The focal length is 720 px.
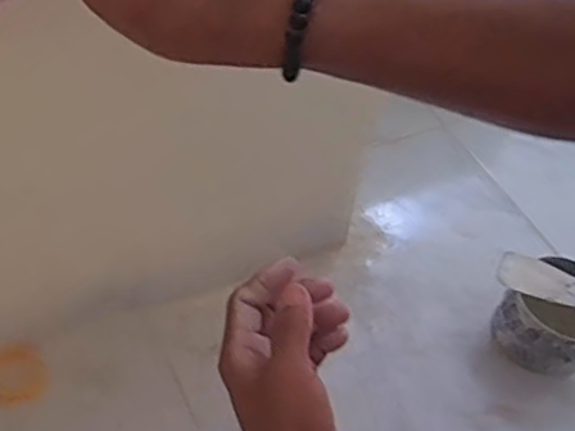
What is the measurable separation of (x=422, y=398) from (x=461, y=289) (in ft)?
0.55

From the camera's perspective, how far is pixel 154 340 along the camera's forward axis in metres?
0.77

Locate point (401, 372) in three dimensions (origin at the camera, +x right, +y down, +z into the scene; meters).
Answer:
(0.117, 0.164, 0.771)

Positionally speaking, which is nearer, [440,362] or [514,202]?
[440,362]

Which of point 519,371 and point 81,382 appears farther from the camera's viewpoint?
point 519,371

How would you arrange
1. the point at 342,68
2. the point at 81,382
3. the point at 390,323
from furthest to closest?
the point at 390,323 → the point at 81,382 → the point at 342,68

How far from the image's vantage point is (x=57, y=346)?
2.369ft

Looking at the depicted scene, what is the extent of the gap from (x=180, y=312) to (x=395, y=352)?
235mm

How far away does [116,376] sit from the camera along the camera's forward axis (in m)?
0.74

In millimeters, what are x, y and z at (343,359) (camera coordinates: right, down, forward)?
(58, 153, 777)

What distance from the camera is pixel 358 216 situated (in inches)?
35.47

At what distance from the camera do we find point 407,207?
3.081 feet

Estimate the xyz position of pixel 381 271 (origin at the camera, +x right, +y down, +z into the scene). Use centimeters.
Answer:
(10.9, 6.5, 85.6)

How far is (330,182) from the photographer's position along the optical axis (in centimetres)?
86.9

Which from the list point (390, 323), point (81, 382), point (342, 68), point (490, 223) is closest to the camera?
point (342, 68)

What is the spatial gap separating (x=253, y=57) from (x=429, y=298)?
56.0 centimetres

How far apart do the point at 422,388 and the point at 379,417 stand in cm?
5.5

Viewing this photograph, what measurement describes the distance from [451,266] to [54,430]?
0.49 m

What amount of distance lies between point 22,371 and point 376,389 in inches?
14.22

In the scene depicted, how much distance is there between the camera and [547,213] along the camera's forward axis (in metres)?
0.95

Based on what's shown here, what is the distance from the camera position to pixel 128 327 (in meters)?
0.76

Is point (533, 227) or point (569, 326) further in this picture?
point (533, 227)

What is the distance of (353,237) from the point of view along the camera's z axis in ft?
2.90
